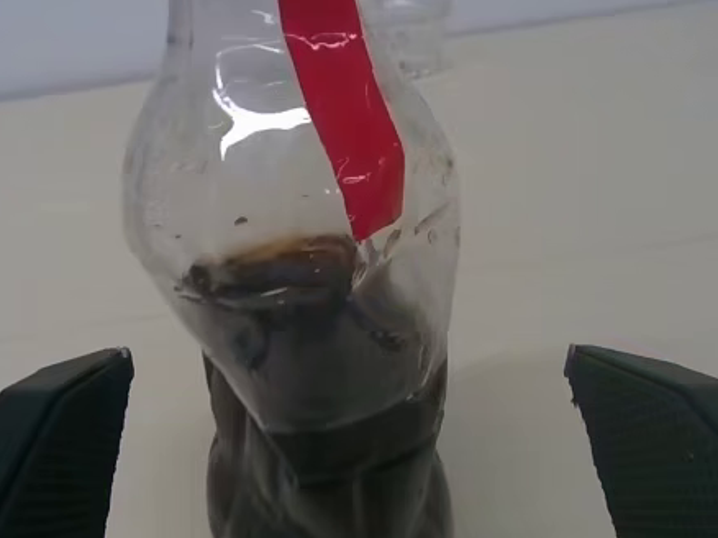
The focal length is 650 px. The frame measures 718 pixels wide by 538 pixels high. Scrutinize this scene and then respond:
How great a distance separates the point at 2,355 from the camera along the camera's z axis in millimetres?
234

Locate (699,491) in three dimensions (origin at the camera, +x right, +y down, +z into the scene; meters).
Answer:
(0.037, 0.025, 0.073)

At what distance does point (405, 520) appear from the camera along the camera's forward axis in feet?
0.442

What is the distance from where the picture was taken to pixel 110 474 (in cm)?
8.3

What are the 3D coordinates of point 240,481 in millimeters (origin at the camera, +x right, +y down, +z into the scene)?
(-26, 46, 135)

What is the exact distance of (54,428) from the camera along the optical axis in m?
0.069

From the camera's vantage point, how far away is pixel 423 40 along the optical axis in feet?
1.647

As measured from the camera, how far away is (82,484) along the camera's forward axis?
7.3 cm

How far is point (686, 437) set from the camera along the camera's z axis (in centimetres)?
7.5

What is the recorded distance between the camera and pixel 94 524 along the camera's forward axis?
76 millimetres

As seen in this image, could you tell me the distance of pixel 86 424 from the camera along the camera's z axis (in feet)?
0.252
